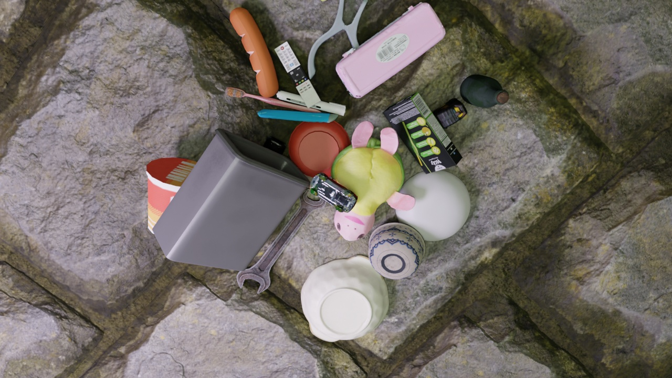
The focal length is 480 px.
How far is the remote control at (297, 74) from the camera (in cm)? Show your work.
Edges: (280, 45), (314, 105)
Physical size parallel to the image plane ≈ 12.7 cm
Size in the image = √((314 − 280)² + (105 − 45)²) = 69 px
Distance from the camera = focal length × physical size / size in the image = 480 × 12.7 / 69 = 88.3 cm
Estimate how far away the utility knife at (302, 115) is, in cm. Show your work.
Edges: (257, 113), (335, 119)
Physical size parallel to the image plane ≈ 14.9 cm
Size in the image = √((335 − 257)² + (119 − 113)²) = 78 px
Distance from the camera = focal length × physical size / size in the image = 480 × 14.9 / 78 = 91.7 cm
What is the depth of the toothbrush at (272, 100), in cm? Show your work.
Edges: (225, 91), (319, 111)
Physical size parallel to the image plane ≈ 18.2 cm
Size in the image = √((319 − 225)² + (111 − 91)²) = 96 px
Distance from the camera = focal length × physical size / size in the image = 480 × 18.2 / 96 = 91.0 cm
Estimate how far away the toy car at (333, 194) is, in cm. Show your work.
Edges: (311, 179), (353, 206)
Physical size parallel to the image plane ≈ 9.0 cm
Size in the image = √((353 − 311)² + (206 − 179)²) = 50 px
Distance from the camera = focal length × physical size / size in the image = 480 × 9.0 / 50 = 86.4 cm
